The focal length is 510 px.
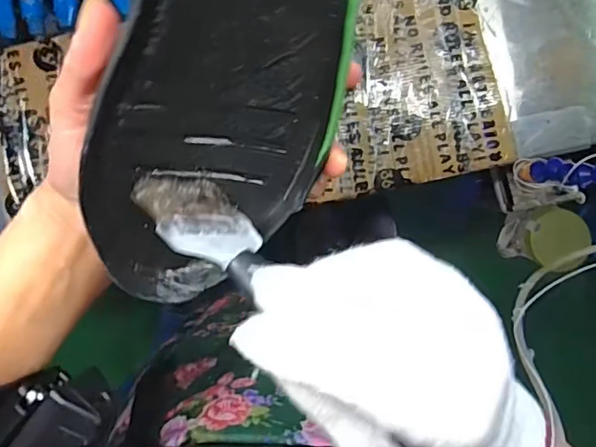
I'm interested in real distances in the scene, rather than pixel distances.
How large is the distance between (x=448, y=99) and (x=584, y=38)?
0.17 m

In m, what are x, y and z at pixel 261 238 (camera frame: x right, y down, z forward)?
(-0.017, 0.006, 0.255)

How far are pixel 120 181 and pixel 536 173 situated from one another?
45.2 centimetres

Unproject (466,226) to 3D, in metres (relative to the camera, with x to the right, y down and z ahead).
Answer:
(0.427, 0.008, 1.267)

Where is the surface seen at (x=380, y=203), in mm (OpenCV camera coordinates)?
(224, -57, 1371)

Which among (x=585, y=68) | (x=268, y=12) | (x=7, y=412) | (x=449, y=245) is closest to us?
(x=268, y=12)

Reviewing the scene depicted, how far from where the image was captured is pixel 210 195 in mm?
253

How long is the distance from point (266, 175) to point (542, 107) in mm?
437

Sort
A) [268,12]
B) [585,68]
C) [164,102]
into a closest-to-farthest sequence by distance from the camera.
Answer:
1. [268,12]
2. [164,102]
3. [585,68]

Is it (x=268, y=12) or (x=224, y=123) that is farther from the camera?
(x=224, y=123)

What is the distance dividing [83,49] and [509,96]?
49.2 centimetres

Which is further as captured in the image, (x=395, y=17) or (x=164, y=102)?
(x=395, y=17)

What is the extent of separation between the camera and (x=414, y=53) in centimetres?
55.8

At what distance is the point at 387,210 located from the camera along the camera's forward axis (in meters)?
1.36

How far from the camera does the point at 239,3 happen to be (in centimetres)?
19.5

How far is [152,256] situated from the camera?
267 mm

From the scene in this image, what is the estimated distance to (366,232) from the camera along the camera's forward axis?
1392 mm

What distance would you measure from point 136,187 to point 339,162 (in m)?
0.09

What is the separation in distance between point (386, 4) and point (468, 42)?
0.10 m

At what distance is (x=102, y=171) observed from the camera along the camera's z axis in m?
0.23

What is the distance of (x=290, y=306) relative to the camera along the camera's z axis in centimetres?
21.8

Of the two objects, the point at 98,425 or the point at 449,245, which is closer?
the point at 98,425

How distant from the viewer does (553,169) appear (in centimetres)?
51.2
